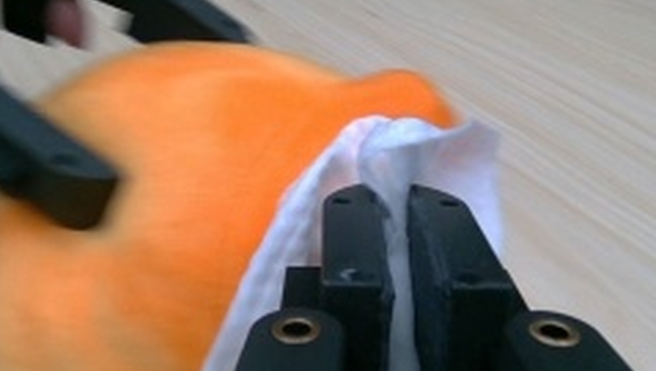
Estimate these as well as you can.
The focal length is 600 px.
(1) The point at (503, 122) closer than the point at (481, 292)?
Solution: no
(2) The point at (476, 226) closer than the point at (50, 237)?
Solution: yes
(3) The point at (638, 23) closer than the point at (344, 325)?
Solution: no
